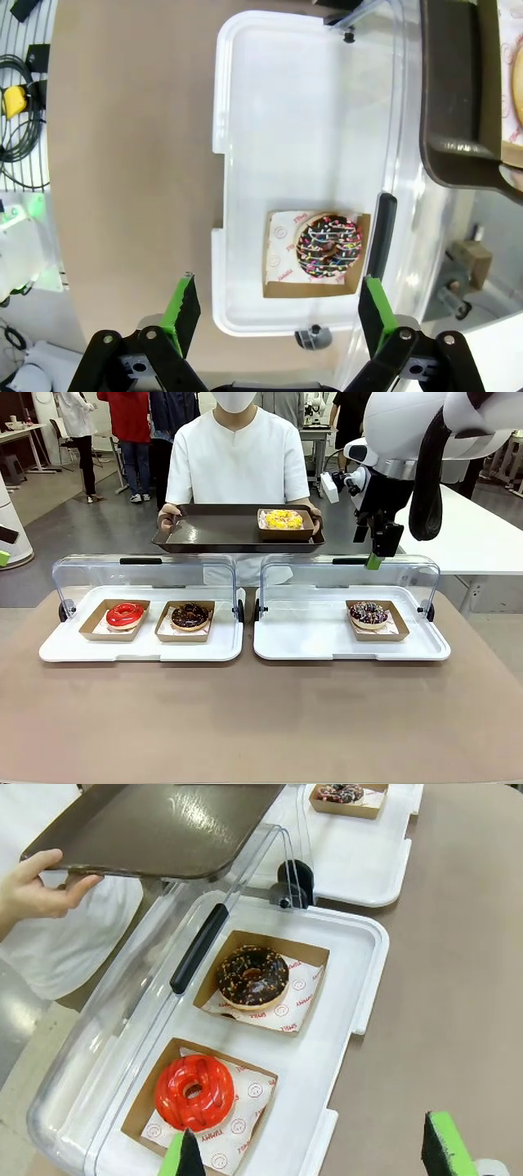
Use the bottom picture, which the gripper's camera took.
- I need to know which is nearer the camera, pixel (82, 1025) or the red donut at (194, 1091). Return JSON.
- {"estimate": "pixel (82, 1025)"}
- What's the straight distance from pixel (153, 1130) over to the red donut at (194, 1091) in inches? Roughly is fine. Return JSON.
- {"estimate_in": 3}
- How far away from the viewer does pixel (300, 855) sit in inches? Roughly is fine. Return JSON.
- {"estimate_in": 27}
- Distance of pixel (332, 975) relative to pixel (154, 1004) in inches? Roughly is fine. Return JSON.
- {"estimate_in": 11}
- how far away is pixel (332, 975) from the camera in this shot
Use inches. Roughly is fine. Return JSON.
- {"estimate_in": 21}
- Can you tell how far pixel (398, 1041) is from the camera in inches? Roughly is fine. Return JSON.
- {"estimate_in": 19}
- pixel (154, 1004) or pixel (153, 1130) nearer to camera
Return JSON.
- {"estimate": "pixel (154, 1004)"}
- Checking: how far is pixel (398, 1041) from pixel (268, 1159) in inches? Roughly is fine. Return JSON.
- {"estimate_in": 8}
